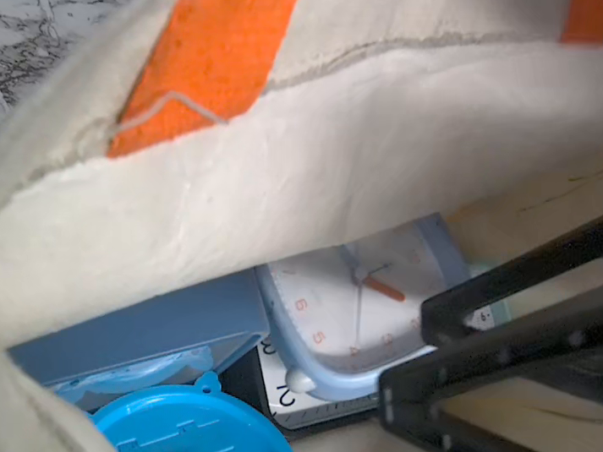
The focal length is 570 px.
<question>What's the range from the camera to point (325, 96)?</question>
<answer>0.143 m</answer>
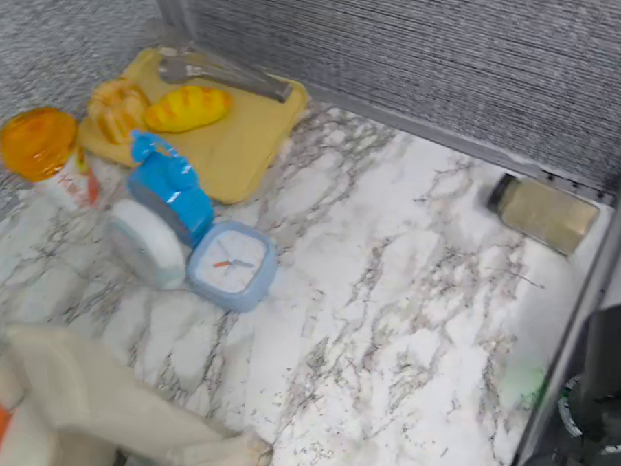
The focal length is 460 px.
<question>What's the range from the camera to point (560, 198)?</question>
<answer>0.518 m</answer>
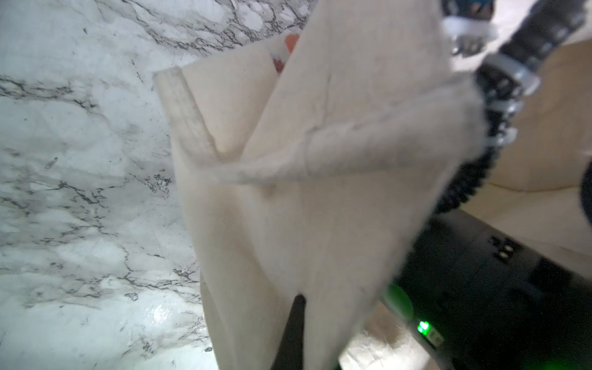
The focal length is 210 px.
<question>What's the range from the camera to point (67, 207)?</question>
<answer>0.166 m</answer>
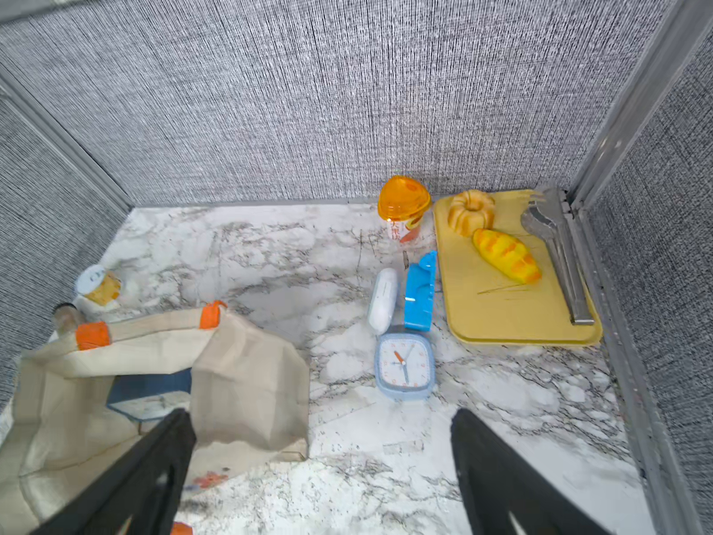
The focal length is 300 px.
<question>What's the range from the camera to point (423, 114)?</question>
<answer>0.539 m</answer>
